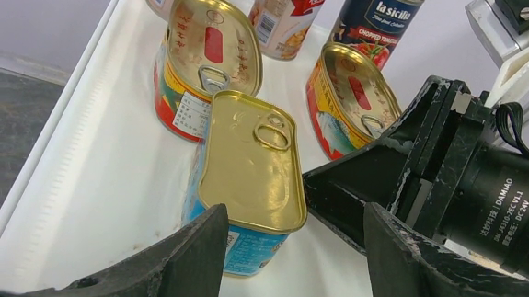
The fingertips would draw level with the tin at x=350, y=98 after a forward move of 162 millimetres.
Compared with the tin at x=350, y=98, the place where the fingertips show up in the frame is lower.
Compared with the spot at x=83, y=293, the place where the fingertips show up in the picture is higher.
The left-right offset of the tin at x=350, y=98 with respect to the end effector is 48 millimetres to the right.
